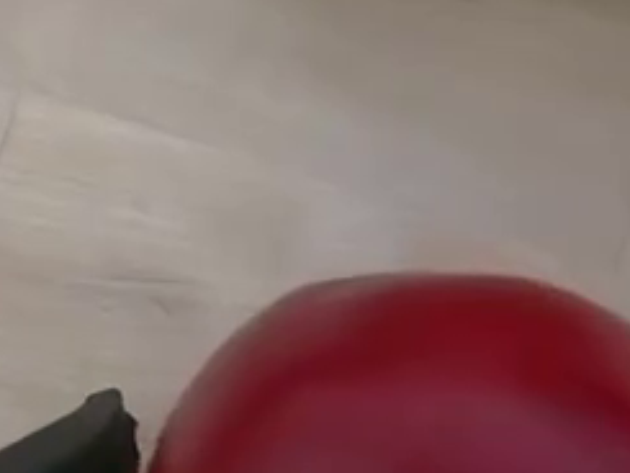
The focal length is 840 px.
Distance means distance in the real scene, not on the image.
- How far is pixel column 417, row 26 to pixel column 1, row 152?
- Approximately 7.1 centimetres.
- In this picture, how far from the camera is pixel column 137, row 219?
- I'd estimate 13.5 centimetres.
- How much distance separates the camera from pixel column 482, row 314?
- 8.2 centimetres from the camera.
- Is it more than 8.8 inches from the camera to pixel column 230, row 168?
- nope
